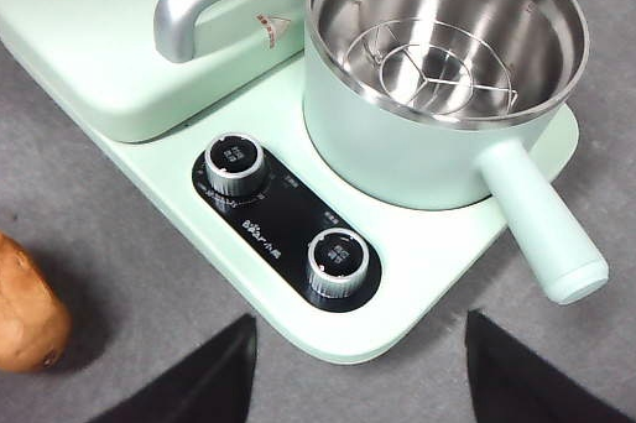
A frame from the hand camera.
Q: what's the in-plane offset to the steamer at column 443, row 74 from the tool tip's line
In inches, please.
A: right: 2.1 inches, up: 0.6 inches
Q: How far in front of the end effector tip, along its axis, is the steamer at column 443, row 74 in inches?
A: about 10.5 inches
Q: Give me the side offset to the potato at column 4, row 298, measured from the fingertips. In inches, please.
A: left: 7.4 inches
Q: After a 2.9 inches push forward along its pointing axis, is the end effector still shy of the potato at column 4, row 298? (Y/N)
A: Y
